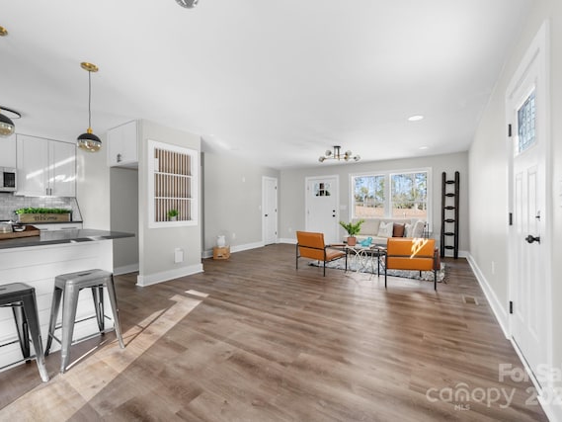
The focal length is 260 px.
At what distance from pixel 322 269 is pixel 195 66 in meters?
3.91

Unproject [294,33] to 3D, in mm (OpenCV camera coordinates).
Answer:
(107, -1363, 1988)

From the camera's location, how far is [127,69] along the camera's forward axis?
2.53 meters

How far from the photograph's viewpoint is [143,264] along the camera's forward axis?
3959mm

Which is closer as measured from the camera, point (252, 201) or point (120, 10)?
point (120, 10)

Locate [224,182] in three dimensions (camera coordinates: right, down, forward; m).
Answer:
(-1.46, -0.75, 6.77)

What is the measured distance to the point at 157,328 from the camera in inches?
102

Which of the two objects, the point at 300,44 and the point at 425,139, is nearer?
the point at 300,44

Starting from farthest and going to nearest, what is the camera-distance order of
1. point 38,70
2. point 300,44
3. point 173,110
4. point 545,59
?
point 173,110
point 38,70
point 300,44
point 545,59

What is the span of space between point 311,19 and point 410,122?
2796 millimetres

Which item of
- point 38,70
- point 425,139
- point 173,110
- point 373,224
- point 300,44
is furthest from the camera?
point 373,224

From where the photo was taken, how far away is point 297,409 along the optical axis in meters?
1.52

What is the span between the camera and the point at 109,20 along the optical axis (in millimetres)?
1867

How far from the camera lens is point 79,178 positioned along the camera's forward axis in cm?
507

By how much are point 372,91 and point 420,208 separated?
15.5 ft

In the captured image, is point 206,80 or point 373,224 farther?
point 373,224

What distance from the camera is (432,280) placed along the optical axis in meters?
4.11

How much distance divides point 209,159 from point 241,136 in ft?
5.78

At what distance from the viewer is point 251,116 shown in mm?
3815

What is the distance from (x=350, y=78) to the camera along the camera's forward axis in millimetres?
2666

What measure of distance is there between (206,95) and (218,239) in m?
3.76

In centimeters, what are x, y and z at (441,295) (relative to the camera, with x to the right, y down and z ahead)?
(212, 112, 341)

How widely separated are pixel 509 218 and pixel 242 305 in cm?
285
